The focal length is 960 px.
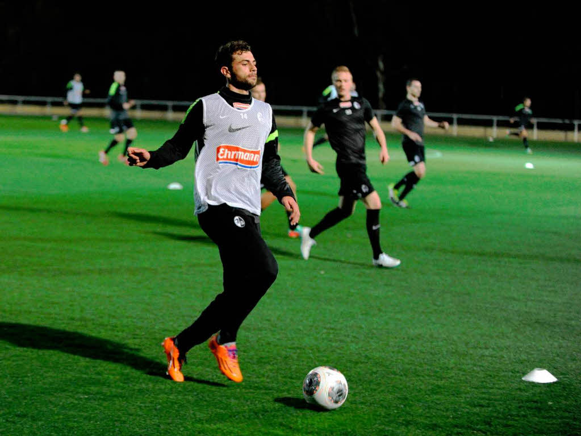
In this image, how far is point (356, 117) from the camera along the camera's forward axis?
10.9 meters

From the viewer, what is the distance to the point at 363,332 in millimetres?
7238

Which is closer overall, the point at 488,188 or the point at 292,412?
the point at 292,412

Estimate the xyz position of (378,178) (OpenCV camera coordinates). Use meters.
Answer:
(1.97, -0.89, 21.58)

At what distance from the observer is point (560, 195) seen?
1840cm

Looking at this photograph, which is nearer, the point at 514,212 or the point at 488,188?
the point at 514,212

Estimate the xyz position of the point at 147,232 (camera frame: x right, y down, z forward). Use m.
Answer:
(-1.84, 0.18, 12.36)

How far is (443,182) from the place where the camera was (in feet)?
67.5

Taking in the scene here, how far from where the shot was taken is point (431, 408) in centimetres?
540

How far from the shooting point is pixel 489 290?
354 inches

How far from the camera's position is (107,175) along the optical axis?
2025cm

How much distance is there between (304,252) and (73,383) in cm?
518

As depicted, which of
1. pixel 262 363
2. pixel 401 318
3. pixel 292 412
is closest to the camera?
pixel 292 412

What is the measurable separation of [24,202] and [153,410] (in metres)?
10.7

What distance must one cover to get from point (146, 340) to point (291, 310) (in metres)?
1.50

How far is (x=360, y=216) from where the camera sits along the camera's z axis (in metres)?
14.7

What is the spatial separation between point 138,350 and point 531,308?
11.4 feet

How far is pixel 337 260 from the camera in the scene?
10640 mm

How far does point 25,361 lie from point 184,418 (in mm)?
1545

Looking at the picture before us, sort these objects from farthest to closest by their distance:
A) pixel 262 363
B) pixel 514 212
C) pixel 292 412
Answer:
pixel 514 212 → pixel 262 363 → pixel 292 412

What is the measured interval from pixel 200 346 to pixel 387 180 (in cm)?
1463

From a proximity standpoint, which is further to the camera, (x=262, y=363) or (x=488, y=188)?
(x=488, y=188)

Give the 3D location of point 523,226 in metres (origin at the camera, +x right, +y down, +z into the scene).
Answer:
(3.35, 0.12, 13.80)
